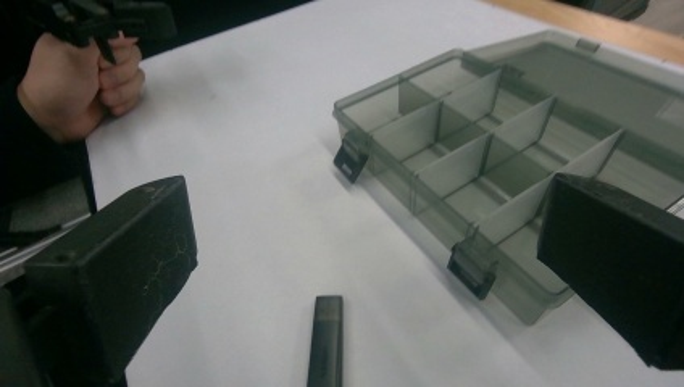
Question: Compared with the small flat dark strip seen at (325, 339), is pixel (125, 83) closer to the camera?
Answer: No.

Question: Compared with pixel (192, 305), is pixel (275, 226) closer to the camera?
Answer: No.

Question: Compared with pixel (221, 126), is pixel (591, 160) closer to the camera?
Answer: Yes.

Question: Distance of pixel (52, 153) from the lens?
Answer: ~0.35m.

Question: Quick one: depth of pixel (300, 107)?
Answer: ~0.35m.

